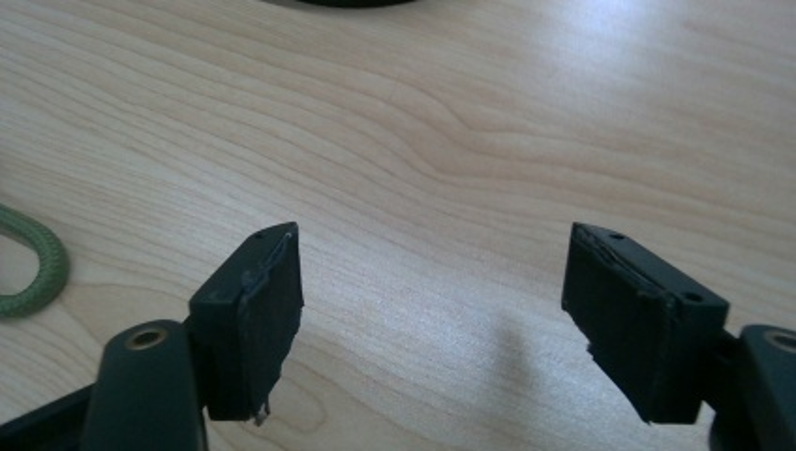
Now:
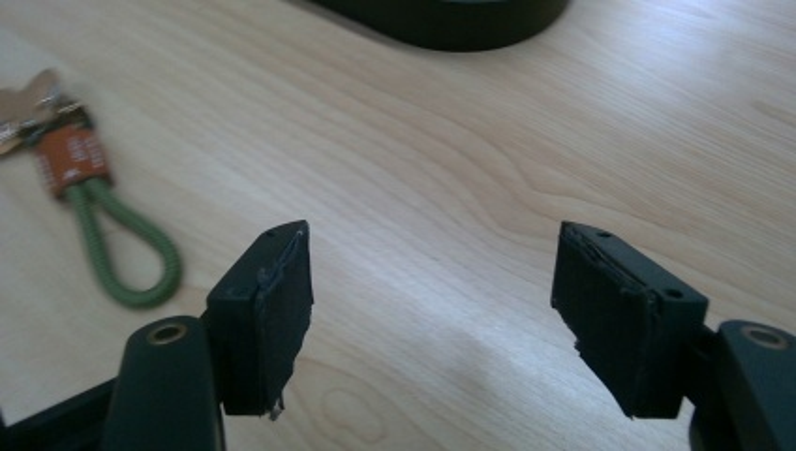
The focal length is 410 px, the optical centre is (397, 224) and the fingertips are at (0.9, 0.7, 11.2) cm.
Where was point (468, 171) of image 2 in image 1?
[397, 120]
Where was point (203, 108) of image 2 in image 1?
[95, 91]
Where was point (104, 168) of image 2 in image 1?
out of view
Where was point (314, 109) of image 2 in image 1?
[222, 79]
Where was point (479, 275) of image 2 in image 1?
[423, 225]
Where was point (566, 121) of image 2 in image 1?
[498, 60]
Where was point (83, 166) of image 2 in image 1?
out of view
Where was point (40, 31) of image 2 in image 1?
out of view
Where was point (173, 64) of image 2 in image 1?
[59, 51]
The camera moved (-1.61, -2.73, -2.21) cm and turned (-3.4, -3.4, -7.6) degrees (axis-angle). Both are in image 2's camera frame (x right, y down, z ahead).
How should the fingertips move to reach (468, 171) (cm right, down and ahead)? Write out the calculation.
In image 1: (397, 120)
Lens distortion: small
With the camera's turn undone = (397, 120) rotated by (3.4, 3.4, 7.6) degrees = (437, 96)
Disparity in y = 96 − 171 = -75 px
Pixels from centre = 96 − 224 = -128 px
Depth = (focal length × move down − pixels from centre × move ahead) ÷ disparity = (410 × (-2.73) − (-128) × (-2.21)) ÷ (-75) = (-1119.3 − 282.88) ÷ (-75) = -1402.18 ÷ (-75) = 18.7 cm
Right of the camera = (x − centre x) × depth ÷ focal length = (468 − 397) × 18.7 ÷ 410 = 3.2 cm
Down from the camera = (y − centre y) × depth ÷ focal length = (171 − 224) × 18.7 ÷ 410 = -2.4 cm
From the fingertips = (right, down, depth) − fingertips = (3.2, -2.4, 18.7) − (0.9, 0.7, 11.2) = (2.3, -3.1, 7.5) cm
Would the fingertips close on that exact spot? no
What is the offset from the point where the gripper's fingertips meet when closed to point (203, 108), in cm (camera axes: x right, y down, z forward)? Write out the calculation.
In image 1: (95, 91)
Lens distortion: small
With the camera's turn undone = (95, 91) rotated by (3.4, 3.4, 7.6) degrees = (146, 33)
Disparity in y = 33 − 108 = -75 px
Pixels from centre = 33 − 224 = -191 px
Depth = (focal length × move down − pixels from centre × move ahead) ÷ disparity = (410 × (-2.73) − (-191) × (-2.21)) ÷ (-75) = (-1119.3 − 422.11) ÷ (-75) = -1541.41 ÷ (-75) = 20.6 cm
Right of the camera = (x − centre x) × depth ÷ focal length = (203 − 397) × 20.6 ÷ 410 = -9.7 cm
Down from the camera = (y − centre y) × depth ÷ focal length = (108 − 224) × 20.6 ÷ 410 = -5.8 cm
From the fingertips = (right, down, depth) − fingertips = (-9.7, -5.8, 20.6) − (0.9, 0.7, 11.2) = (-10.6, -6.5, 9.4) cm
Would the fingertips close on that exact spot? no
